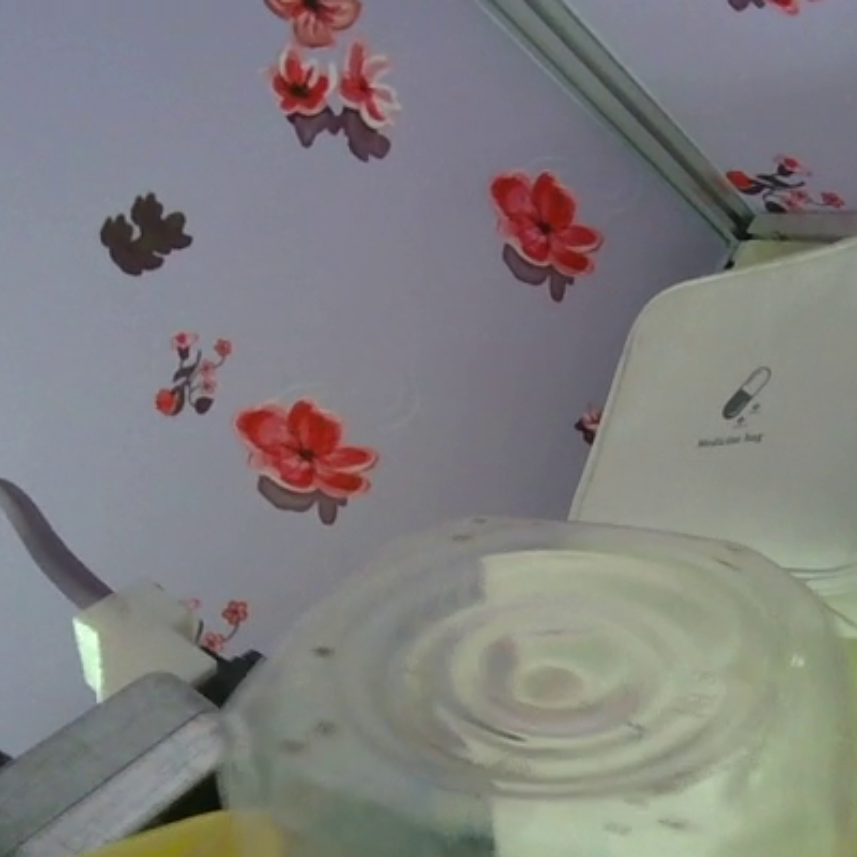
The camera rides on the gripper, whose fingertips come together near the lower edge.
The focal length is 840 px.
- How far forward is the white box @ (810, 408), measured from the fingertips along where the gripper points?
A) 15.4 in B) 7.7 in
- A
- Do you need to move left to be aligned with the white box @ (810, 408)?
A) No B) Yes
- A
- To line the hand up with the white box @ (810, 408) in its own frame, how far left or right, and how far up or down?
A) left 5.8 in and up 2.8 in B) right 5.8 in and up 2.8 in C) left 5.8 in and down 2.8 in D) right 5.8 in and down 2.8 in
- D
